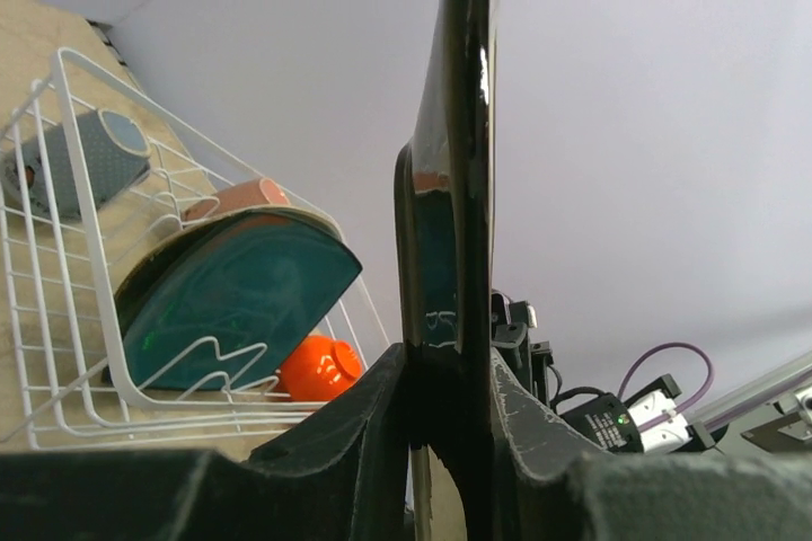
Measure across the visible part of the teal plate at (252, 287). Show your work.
True size ≈ 18.4 cm
Opposite edges: (161, 388), (314, 217)
Size in pixels = √((314 − 161)² + (388 − 217)²) = 229 px
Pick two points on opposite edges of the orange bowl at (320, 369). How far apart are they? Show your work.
True size ≈ 9.5 cm
Opposite edges: (292, 398), (347, 343)
Size in pixels = √((347 − 292)² + (398 − 343)²) = 78 px
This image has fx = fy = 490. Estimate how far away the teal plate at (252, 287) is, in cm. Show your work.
Depth = focal length × true size ÷ size in pixels = 490 × 18.4 ÷ 229 = 39.4 cm
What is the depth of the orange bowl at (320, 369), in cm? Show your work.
Depth = focal length × true size ÷ size in pixels = 490 × 9.5 ÷ 78 = 59.7 cm
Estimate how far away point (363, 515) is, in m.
0.075
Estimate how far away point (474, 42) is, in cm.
7.7
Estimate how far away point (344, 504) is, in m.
0.064
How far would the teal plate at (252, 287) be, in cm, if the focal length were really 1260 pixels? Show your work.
Depth = focal length × true size ÷ size in pixels = 1260 × 18.4 ÷ 229 = 101.2 cm
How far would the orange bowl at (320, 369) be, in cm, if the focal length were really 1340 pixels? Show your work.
Depth = focal length × true size ÷ size in pixels = 1340 × 9.5 ÷ 78 = 163.2 cm
